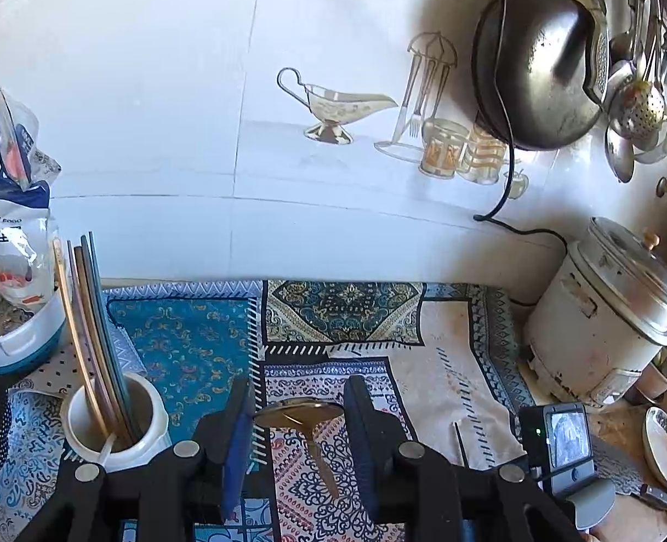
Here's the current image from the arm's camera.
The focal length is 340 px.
**At what distance from the camera does the white utensil holder at <115, 431> appear, in centimeters? Answer in JSON.**
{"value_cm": 22.7}

**Estimate how far the patterned cloth at <343, 524> lies from the white utensil holder at <115, 431> in the physical scene. Answer in centimeters. Answer in JSON.**
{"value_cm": 23.4}

**Report the depth value at the patterned cloth at <343, 524>. Answer in centimeters. Answer in JSON.**
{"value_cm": 26.0}

**what is distance of the wok at <535, 80> to the camera
Answer in centimeters. Answer in JSON.**
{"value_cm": 27.0}

**Estimate the camera's range to pixel <342, 491>. Answer in centimeters. Answer in JSON.**
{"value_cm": 28.8}

**What's the distance to pixel <431, 96> from the camera position, in centimeters? Answer in JSON.**
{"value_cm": 34.3}

**what depth is pixel <144, 105> at
Answer in centimeters. Answer in JSON.**
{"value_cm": 28.7}

